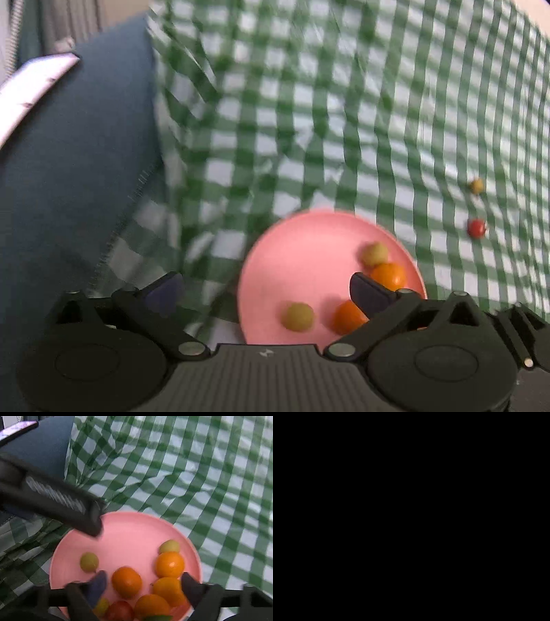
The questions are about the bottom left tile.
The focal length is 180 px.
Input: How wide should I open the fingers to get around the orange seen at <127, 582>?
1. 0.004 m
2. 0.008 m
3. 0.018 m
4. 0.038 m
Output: 4
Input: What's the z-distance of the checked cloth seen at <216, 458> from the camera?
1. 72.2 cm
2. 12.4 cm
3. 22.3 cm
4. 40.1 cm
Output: 4
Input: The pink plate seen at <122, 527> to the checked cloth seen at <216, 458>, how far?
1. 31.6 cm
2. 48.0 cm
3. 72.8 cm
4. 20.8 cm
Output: 1
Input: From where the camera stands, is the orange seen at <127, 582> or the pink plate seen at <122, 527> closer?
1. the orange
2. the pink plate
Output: 1
